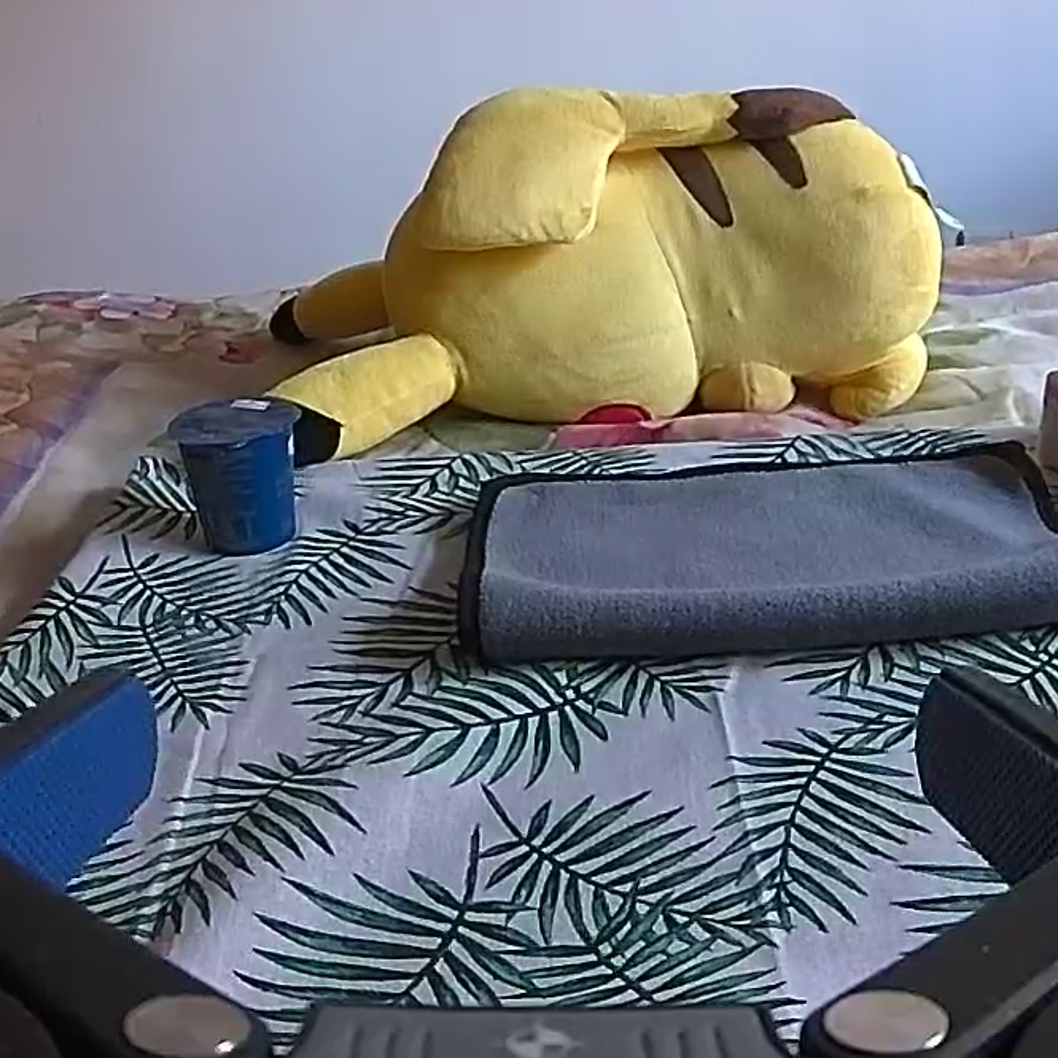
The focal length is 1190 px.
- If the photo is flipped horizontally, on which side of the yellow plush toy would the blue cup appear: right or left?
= right
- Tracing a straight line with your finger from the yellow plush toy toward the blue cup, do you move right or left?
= left
